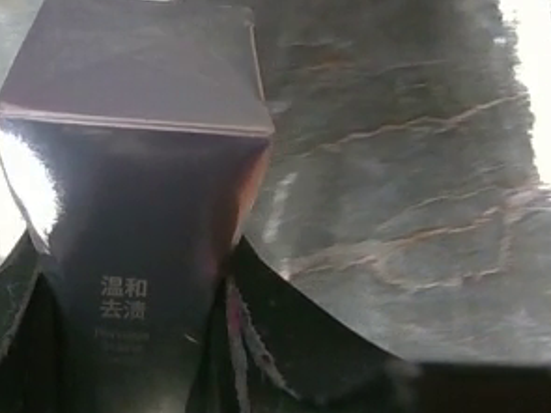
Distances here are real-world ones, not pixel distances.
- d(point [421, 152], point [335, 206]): 2.4 cm
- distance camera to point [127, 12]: 11.3 cm
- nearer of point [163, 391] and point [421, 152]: point [163, 391]
